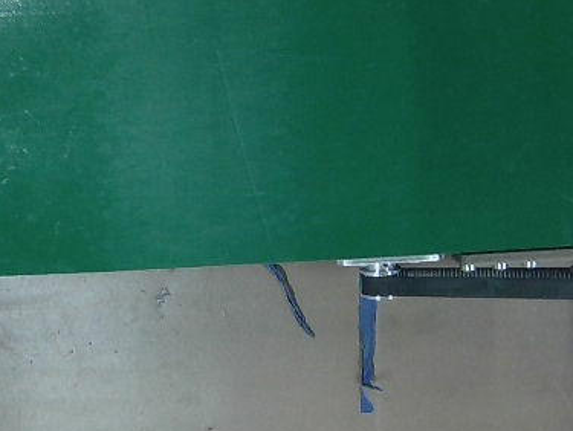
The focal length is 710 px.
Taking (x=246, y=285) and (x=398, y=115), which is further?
(x=246, y=285)

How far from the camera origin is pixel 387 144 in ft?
1.08

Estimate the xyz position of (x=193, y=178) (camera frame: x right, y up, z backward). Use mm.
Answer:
(-44, 18, -330)

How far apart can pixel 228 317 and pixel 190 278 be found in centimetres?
3.1

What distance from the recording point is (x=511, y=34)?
324mm

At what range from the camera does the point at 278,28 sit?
323 millimetres

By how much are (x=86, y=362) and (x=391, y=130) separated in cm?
22.6

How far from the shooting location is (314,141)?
0.33 meters

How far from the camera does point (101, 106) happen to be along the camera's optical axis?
327mm

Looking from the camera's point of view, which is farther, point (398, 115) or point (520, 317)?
point (520, 317)

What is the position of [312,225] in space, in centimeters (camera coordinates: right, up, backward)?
(1.2, -0.5, -33.2)

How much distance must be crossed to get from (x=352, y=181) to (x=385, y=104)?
3.8cm

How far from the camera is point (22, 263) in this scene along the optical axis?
33.3cm

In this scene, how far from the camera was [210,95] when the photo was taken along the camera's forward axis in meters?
0.33

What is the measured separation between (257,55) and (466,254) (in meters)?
0.13

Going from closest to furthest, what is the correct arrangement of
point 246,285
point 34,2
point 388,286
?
1. point 34,2
2. point 388,286
3. point 246,285

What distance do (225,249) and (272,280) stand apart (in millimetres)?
82

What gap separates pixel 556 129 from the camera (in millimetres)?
329

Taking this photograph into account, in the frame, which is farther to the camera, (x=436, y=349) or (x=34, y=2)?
(x=436, y=349)

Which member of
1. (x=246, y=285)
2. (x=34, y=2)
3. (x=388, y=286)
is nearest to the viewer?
(x=34, y=2)

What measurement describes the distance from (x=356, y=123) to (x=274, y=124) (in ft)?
0.12

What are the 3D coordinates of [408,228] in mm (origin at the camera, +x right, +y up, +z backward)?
(56, -6, -332)

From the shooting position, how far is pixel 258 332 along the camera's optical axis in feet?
1.35
